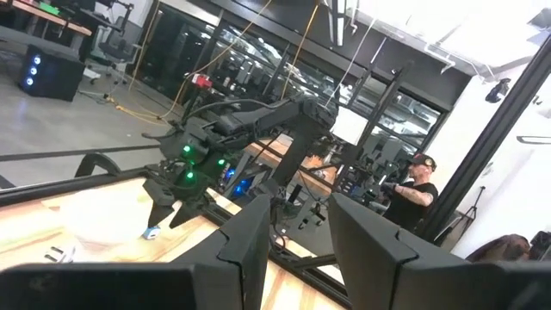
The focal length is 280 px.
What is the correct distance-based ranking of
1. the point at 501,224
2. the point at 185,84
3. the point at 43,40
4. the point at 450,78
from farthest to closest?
1. the point at 185,84
2. the point at 450,78
3. the point at 501,224
4. the point at 43,40

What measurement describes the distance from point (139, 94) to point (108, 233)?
5.49 metres

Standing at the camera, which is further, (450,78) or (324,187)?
(450,78)

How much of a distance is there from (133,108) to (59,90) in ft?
4.23

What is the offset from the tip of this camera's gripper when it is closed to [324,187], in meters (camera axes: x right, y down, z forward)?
(0.356, 0.213, 2.086)

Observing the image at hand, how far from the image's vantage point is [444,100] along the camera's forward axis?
4209mm

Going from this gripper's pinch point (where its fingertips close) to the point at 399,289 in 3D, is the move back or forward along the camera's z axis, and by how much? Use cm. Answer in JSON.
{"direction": "back", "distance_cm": 5.2}

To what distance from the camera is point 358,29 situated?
14.042 ft

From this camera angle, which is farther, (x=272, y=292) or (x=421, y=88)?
(x=421, y=88)

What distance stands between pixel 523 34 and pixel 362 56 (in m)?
1.90

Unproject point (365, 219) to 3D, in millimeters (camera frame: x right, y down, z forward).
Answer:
(26, 18, 81)

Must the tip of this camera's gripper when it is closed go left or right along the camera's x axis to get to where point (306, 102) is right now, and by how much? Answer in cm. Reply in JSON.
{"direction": "right", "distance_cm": 6.0}

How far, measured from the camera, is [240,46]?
4.68 m

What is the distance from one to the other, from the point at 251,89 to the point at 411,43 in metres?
2.56

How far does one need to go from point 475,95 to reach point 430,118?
2.145ft

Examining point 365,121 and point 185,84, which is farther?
point 185,84

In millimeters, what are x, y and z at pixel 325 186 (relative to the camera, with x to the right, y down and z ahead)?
(376, 227, 2214)

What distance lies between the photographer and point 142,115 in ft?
15.81

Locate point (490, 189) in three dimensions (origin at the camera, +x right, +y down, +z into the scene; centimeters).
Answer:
(306.9, 45.1, 397.9)

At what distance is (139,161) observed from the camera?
3.30 meters

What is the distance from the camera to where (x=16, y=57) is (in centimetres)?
409.6

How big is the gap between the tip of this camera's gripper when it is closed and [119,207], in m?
0.33

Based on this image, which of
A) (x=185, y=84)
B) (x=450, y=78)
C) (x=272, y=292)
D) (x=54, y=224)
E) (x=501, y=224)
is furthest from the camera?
(x=185, y=84)

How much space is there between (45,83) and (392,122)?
4818 millimetres

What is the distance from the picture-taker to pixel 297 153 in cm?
73.2

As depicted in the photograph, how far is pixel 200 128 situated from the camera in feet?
1.68

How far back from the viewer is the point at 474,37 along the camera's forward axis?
3493mm
